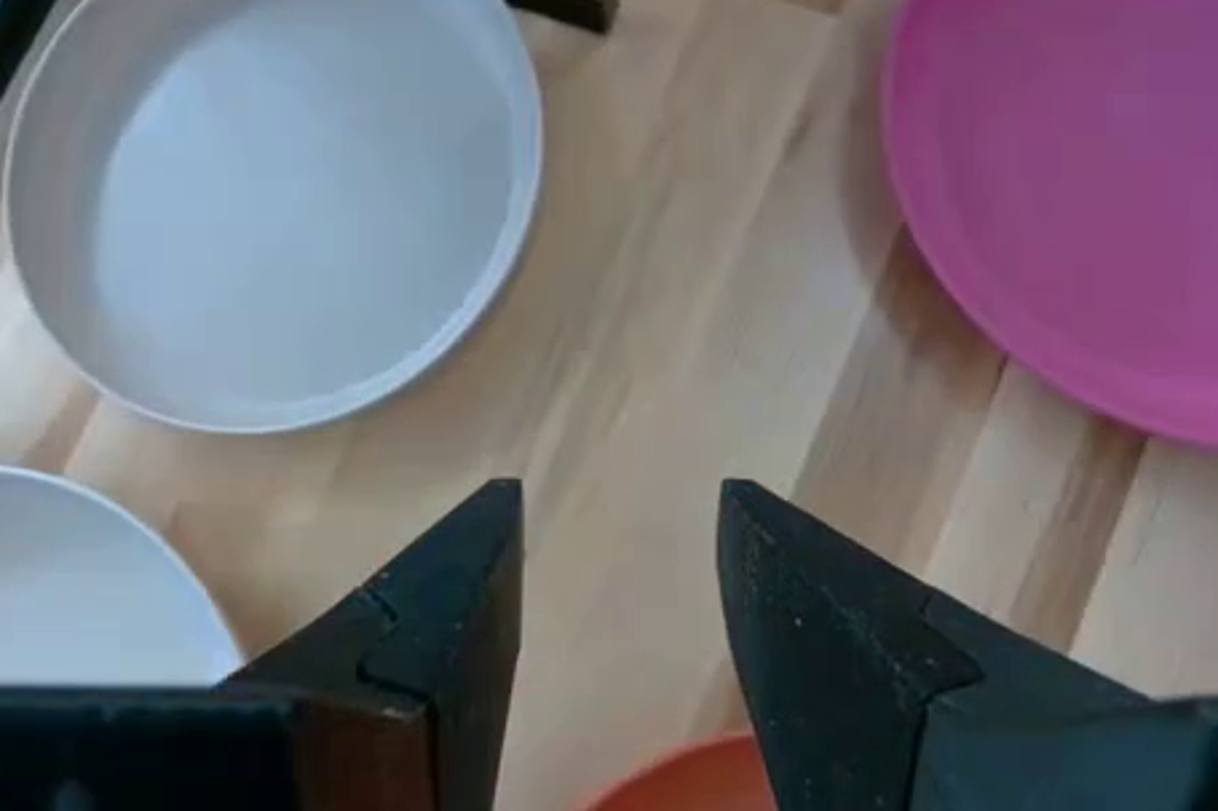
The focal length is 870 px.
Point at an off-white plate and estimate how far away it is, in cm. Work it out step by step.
Pixel: (277, 143)
Opposite edges: (9, 168), (539, 168)
Size in pixels = 539 − 9 = 530 px
Real size ≈ 18.4 cm
Depth = focal length × real size / size in pixels = 870 × 18.4 / 530 = 30.2 cm
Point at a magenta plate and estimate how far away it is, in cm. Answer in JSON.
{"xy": [1147, 124], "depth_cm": 26.8}
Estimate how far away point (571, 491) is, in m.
0.273
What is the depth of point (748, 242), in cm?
28.0
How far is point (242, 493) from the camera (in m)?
0.286
